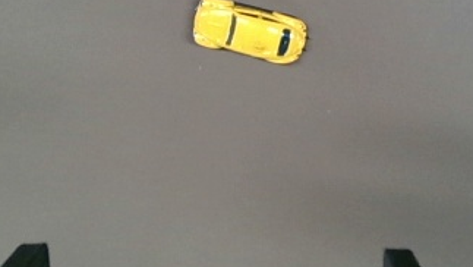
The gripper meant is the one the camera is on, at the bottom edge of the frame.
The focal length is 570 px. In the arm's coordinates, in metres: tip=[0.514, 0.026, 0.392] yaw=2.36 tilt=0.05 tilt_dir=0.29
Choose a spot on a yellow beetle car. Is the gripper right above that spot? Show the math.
Yellow beetle car: at (249, 30)
Spot straight below the gripper: (253, 54)
Offset right in the picture ≈ -0.003 m
Offset up in the picture ≈ 0.023 m
Picture right, in the arm's axes = (cos(yaw), sin(yaw)) = (cos(2.36), sin(2.36)) = (-0.710, 0.704)
Picture up, in the arm's axes = (-sin(yaw), cos(yaw)) = (-0.704, -0.710)
Move = offset right × picture right + offset up × picture up = -0.003 × (-0.710, 0.704) + 0.023 × (-0.704, -0.710) = (-0.014, -0.018) m
Goal = tip + move = (0.514, 0.026) + (-0.014, -0.018) = (0.500, 0.008) m
Length of the move = √((-0.014)² + (-0.018)²) = 0.023 m
Lined up (within 0.02 m)? 0.023 ≥ 0.02, so no
